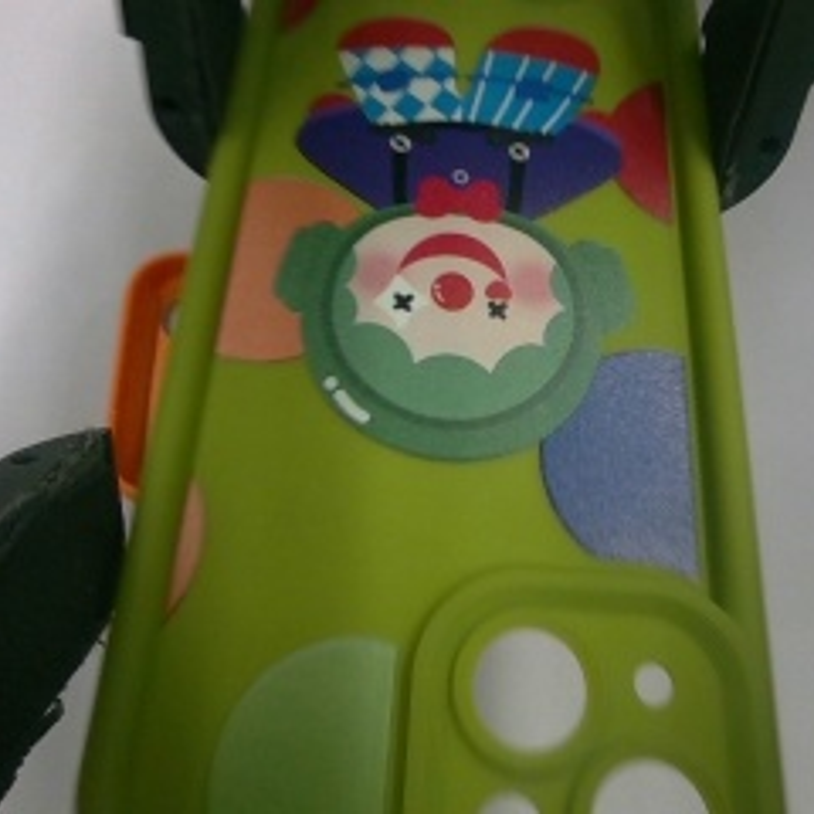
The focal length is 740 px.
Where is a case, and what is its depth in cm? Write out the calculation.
Location: (429, 510)
Edge pixels: (161, 407), (741, 407)
Size in pixels = 741 - 161 = 580 px
Real size ~ 6.9 cm
Depth = focal length * real size / size in pixels = 740 * 6.9 / 580 = 8.8 cm
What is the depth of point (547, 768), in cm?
7.6
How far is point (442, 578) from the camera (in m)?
0.082
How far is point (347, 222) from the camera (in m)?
0.097
